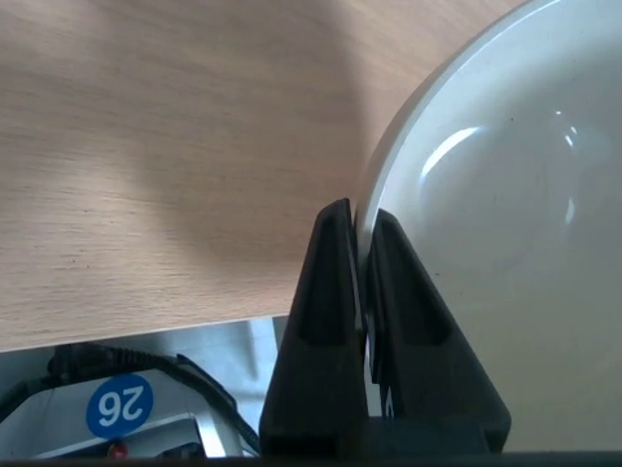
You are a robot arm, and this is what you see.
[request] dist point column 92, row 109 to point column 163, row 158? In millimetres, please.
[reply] About 23 millimetres
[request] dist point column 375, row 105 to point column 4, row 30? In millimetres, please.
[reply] About 147 millimetres
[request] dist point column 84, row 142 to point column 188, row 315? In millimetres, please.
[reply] About 59 millimetres
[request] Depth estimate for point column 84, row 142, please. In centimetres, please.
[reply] About 11.7 centimetres
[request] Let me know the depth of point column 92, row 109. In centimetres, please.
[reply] About 11.9 centimetres
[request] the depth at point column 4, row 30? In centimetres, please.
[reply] About 10.6 centimetres
